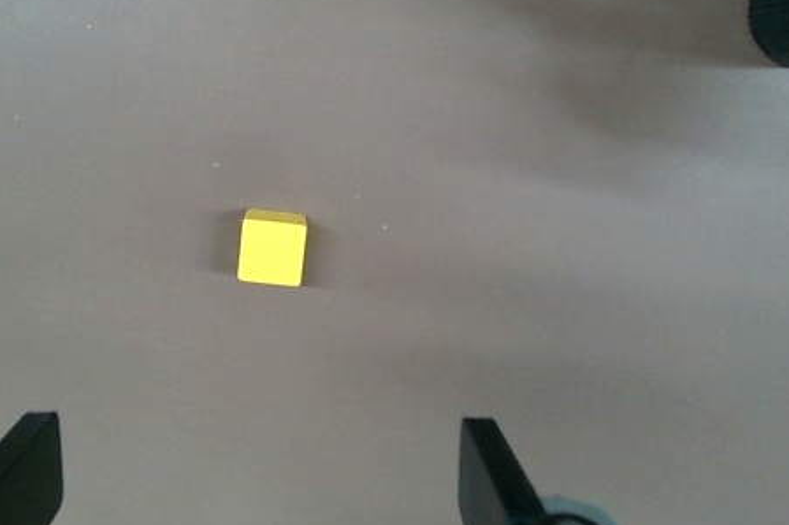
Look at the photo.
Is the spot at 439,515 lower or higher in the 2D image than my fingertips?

lower

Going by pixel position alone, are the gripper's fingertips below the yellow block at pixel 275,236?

yes

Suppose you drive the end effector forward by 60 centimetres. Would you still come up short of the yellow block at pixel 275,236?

no

